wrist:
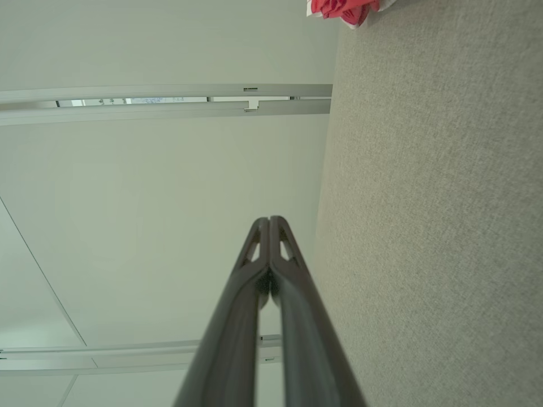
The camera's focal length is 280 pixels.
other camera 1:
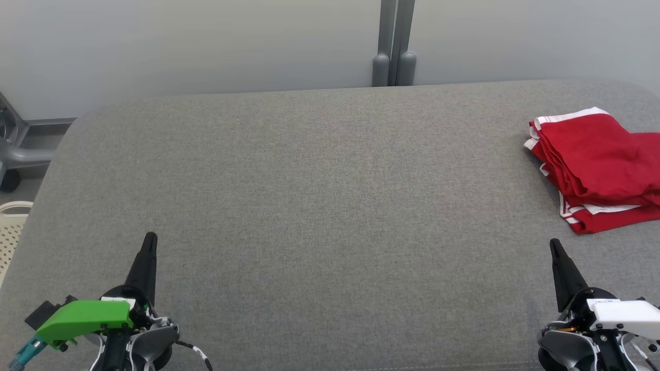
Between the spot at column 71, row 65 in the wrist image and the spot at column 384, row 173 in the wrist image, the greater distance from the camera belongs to the spot at column 71, row 65 in the wrist image.
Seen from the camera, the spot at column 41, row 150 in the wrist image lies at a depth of 70.0cm.
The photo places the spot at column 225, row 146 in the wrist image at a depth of 77.2cm.
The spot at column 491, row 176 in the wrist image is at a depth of 15.3cm.
